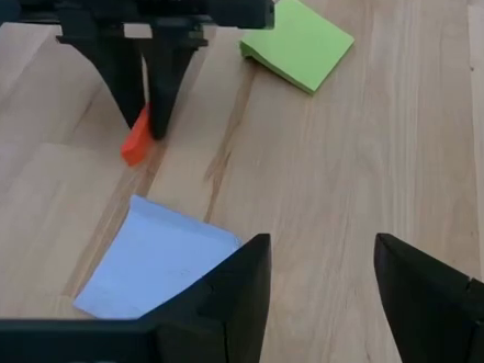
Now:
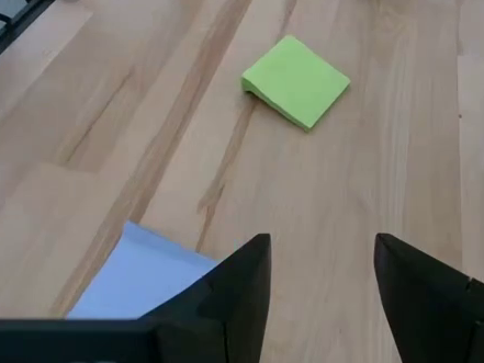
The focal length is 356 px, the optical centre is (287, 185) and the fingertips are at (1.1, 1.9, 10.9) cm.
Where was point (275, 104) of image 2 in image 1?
[277, 68]
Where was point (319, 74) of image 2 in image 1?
[321, 33]
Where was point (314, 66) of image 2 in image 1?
[315, 25]
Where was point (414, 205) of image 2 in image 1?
[426, 165]
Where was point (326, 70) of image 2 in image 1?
[328, 29]
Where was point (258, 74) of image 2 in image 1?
[257, 37]
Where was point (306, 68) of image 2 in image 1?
[307, 28]
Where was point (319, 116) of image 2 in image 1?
[324, 78]
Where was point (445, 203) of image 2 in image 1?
[458, 161]
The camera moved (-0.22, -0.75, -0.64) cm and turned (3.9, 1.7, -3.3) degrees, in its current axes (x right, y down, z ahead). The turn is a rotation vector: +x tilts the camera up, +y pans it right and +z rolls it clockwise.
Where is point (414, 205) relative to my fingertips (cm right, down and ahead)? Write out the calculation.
Same point in image 1: (426, 165)
Lens distortion: small
With the camera's turn undone = (426, 165) rotated by (-3.9, -1.7, 3.3) degrees = (414, 197)
Parallax in y = 197 - 205 = -8 px, too small to triangulate
Estimated depth ≈ 28.4 cm
Right of the camera = (x - centre x) × depth / focal length = (414 - 287) × 28.4 / 356 = 10.1 cm
Down from the camera = (y - centre y) × depth / focal length = (205 - 185) × 28.4 / 356 = 1.6 cm
Offset = (right, down, depth) - fingertips = (10.1, 1.6, 28.4) - (1.1, 1.9, 10.9) = (9.0, -0.3, 17.5) cm
Between the fingers? no
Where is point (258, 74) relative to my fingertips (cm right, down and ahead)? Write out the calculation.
Same point in image 1: (257, 37)
Lens distortion: small
With the camera's turn undone = (257, 37) rotated by (-3.9, -1.7, 3.3) degrees = (255, 63)
Parallax in y = 63 - 74 = -11 px
Pixels from centre = 63 - 185 = -122 px
Depth = (focal length × move down - pixels from centre × move ahead) / parallax = (356 × (-0.75) - (-122) × (-0.64)) / (-11) = (-267 - 78.08) / (-11) = -345.08 / (-11) = 31.4 cm
Right of the camera = (x - centre x) × depth / focal length = (258 - 287) × 31.4 / 356 = -2.6 cm
Down from the camera = (y - centre y) × depth / focal length = (74 - 185) × 31.4 / 356 = -9.8 cm
Offset = (right, down, depth) - fingertips = (-2.6, -9.8, 31.4) - (1.1, 1.9, 10.9) = (-3.7, -11.7, 20.5) cm
Between the fingers? no
